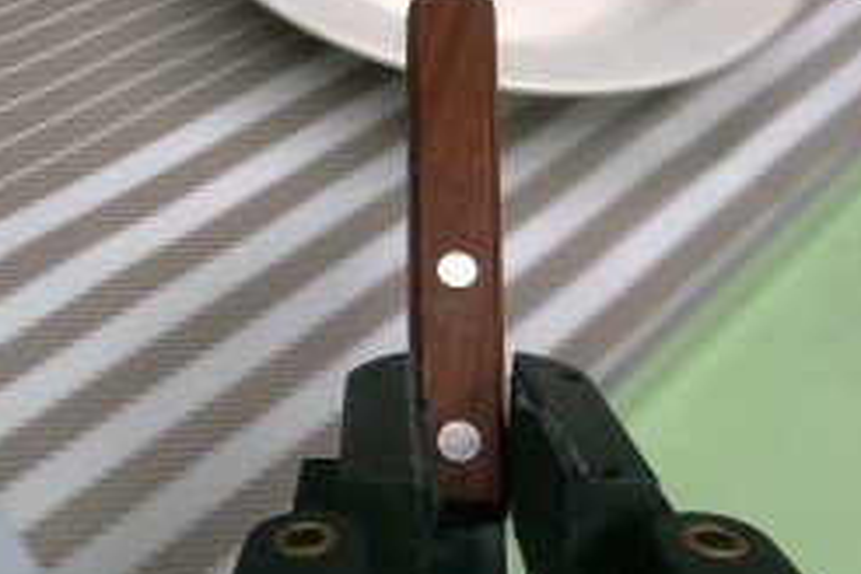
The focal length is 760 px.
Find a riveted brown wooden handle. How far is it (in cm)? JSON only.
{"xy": [449, 22], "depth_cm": 11.4}
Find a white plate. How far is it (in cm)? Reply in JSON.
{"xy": [621, 19], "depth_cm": 25.4}
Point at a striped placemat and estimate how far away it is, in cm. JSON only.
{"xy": [82, 162], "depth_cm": 21.7}
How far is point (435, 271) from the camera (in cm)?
10.1
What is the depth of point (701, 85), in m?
0.260
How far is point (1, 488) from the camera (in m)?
0.172
